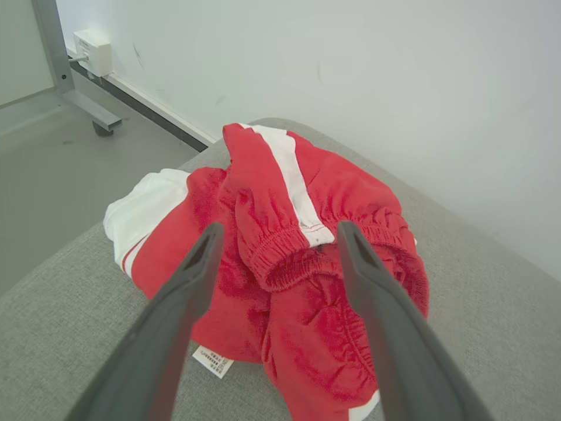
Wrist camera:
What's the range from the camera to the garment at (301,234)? It's roughly 17.9 cm from the lens.
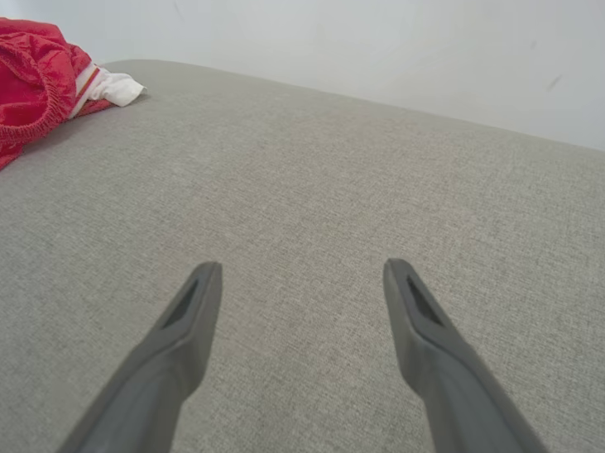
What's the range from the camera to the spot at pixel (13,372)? It's roughly 18.8 cm from the lens.
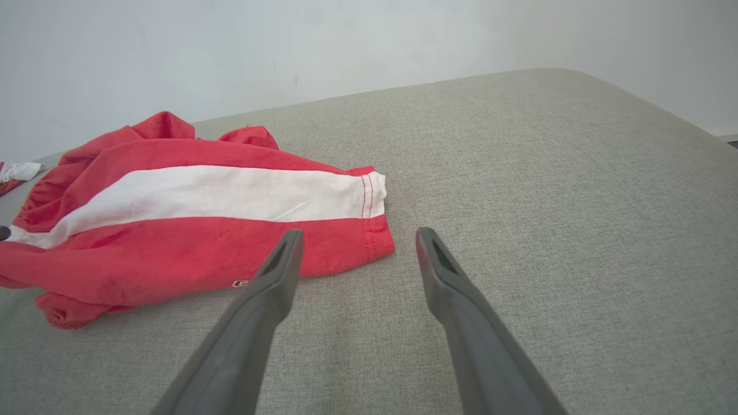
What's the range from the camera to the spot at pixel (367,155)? It's roughly 26.7 cm from the lens.
